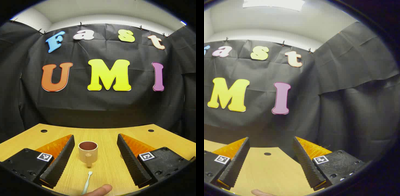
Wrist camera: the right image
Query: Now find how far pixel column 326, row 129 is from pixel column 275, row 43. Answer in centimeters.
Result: 124.3
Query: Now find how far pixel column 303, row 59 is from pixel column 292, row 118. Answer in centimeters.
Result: 75.7
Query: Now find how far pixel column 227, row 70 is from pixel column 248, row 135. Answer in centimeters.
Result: 70.0
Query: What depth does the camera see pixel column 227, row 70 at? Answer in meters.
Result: 0.555
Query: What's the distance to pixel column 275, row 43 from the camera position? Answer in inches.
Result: 35.6
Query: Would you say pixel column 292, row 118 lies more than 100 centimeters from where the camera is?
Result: No
